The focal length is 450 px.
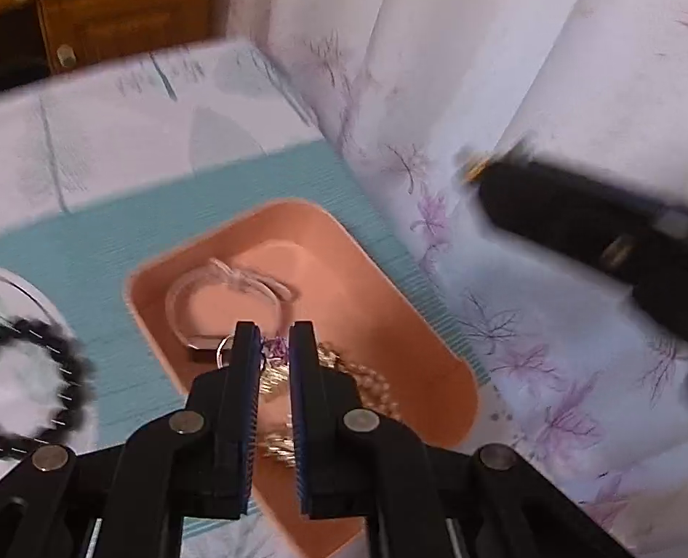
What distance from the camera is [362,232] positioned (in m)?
0.328

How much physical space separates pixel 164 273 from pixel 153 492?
0.629 feet

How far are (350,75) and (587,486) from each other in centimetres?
60.8

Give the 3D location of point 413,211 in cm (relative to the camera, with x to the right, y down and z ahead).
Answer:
(9.6, -9.0, 60.6)

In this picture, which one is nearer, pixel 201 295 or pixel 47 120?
pixel 201 295

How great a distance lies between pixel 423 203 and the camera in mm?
586

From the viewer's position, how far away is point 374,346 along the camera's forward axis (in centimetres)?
28.5

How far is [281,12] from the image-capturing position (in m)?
0.528

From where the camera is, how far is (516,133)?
1.076 ft

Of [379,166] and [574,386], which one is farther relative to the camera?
[379,166]

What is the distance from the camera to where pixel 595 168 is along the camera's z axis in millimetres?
275

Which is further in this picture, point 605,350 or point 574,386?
point 574,386

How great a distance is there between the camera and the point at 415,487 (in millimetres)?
69

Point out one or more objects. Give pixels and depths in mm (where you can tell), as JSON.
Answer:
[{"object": "black bead bracelet", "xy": [24, 391]}, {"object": "pink tray", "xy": [422, 337], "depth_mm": 256}, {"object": "purple stone", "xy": [275, 349], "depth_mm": 263}, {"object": "white curtain", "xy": [579, 10], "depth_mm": 235}, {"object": "clear bangle", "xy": [215, 293]}]

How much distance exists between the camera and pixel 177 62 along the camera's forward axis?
0.370 metres

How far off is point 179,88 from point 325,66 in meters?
0.322

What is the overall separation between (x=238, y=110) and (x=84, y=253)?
18.3cm

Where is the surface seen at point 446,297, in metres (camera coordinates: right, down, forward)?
(0.111, 0.022, 0.475)
